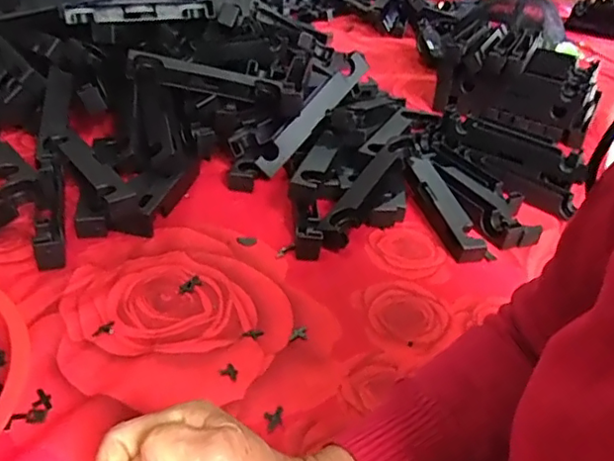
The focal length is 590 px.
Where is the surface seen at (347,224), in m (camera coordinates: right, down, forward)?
(0.043, -0.007, 0.626)

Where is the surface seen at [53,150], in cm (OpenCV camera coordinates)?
(-29.9, -9.4, 69.2)

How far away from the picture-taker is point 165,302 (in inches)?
20.36

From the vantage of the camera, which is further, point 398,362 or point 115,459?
point 398,362

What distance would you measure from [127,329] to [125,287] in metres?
0.054

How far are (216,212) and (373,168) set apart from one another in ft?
0.617

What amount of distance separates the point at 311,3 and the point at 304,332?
3.890 feet

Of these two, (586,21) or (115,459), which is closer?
(115,459)

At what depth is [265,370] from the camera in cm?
45.1

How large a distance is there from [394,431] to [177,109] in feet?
1.753

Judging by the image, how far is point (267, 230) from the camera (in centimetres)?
63.6

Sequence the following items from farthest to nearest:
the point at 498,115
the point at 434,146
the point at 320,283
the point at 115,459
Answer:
the point at 498,115, the point at 434,146, the point at 320,283, the point at 115,459

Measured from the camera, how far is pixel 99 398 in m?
0.402

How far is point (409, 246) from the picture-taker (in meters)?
0.649

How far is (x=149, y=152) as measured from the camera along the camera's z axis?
0.699 metres

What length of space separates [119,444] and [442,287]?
15.27 inches

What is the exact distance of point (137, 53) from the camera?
709mm

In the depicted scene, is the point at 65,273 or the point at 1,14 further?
the point at 1,14

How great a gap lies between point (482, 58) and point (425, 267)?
0.465m

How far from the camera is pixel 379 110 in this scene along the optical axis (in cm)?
83.9

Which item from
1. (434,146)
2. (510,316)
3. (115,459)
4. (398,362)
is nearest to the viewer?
(115,459)

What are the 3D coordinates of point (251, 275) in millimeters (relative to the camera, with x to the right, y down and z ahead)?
(-55, 44, 577)

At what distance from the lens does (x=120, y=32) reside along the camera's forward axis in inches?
31.22
